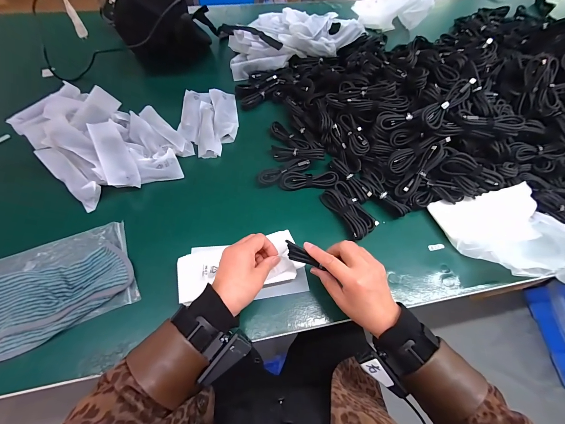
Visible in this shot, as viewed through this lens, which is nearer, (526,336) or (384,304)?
(384,304)

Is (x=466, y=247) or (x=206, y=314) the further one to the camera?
(x=466, y=247)

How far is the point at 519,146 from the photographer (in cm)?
46.4

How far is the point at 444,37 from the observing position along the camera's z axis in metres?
0.757

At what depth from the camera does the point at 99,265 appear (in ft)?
1.305

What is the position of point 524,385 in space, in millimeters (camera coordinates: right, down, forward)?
(992, 712, 1029)

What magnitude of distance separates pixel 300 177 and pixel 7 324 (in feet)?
1.637

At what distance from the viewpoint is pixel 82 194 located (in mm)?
444

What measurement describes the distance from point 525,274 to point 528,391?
3.531 ft

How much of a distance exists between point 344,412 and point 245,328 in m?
0.181

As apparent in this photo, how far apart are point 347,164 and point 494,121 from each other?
25.1 centimetres

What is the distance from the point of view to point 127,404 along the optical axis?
9.65 inches

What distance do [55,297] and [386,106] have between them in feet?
2.106

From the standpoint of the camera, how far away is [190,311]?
0.972 feet

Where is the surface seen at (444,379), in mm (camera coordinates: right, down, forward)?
(181, 187, 280)

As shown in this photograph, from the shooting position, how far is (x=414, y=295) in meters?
0.406

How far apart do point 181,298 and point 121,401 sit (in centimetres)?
13.3

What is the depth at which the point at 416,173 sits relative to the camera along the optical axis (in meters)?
0.456

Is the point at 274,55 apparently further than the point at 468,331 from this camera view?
No

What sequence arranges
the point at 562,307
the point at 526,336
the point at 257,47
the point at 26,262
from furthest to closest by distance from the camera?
1. the point at 526,336
2. the point at 562,307
3. the point at 257,47
4. the point at 26,262

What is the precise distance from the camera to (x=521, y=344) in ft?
3.507

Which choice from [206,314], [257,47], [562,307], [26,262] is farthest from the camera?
[562,307]

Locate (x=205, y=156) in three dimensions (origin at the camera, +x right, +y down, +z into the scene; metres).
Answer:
(-0.160, -0.115, 0.521)
